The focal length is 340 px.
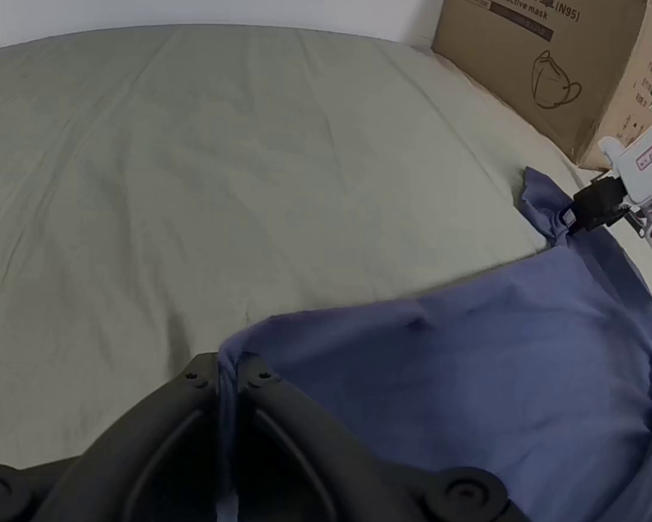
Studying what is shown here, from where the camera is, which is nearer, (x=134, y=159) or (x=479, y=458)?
(x=479, y=458)

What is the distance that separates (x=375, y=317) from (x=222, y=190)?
16.2 cm

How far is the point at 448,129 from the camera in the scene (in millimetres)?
478

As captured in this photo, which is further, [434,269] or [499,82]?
[499,82]

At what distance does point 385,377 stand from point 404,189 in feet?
0.66

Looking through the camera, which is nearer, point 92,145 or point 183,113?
point 92,145

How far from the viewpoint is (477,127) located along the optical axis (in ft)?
1.72

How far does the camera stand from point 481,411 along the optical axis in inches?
8.69

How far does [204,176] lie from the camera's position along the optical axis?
279 mm

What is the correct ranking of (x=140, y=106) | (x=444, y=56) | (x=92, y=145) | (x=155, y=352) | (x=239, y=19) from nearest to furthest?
(x=155, y=352) < (x=92, y=145) < (x=140, y=106) < (x=239, y=19) < (x=444, y=56)

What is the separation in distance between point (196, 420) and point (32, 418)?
14.2 cm

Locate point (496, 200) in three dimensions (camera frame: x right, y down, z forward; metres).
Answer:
(0.210, -0.064, 0.381)

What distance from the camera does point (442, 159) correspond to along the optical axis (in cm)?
40.8

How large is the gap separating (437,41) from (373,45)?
32.0 centimetres

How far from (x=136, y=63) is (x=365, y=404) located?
0.55 m

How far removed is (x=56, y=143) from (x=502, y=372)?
46.7 centimetres

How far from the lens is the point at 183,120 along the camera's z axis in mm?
328

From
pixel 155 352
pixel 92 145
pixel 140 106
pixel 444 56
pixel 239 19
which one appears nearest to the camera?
pixel 155 352

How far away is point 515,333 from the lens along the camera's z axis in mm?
259

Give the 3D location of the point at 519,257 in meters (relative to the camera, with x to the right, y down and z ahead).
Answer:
(0.205, 0.003, 0.325)

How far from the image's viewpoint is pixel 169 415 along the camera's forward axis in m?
0.07

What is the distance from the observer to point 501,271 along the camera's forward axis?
28.5cm

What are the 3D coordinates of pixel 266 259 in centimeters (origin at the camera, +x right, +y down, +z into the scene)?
(-4.3, -0.1, 24.0)
